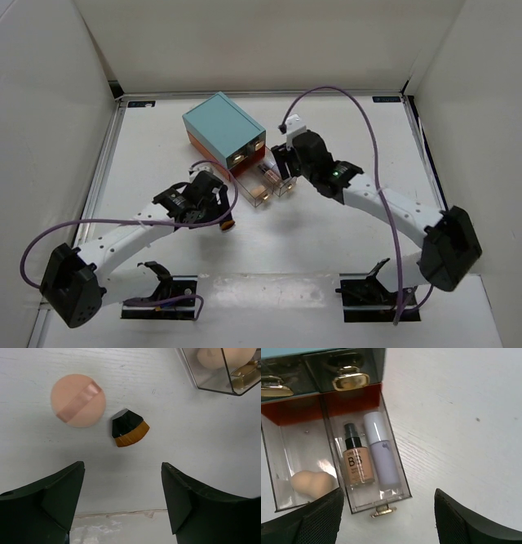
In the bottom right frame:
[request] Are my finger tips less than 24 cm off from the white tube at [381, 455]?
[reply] yes
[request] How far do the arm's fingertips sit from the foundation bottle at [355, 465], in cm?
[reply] About 13.9 cm straight-line.
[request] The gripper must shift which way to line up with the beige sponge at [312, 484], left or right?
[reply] My answer: left.
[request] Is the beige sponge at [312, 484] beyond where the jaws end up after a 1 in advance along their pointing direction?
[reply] yes
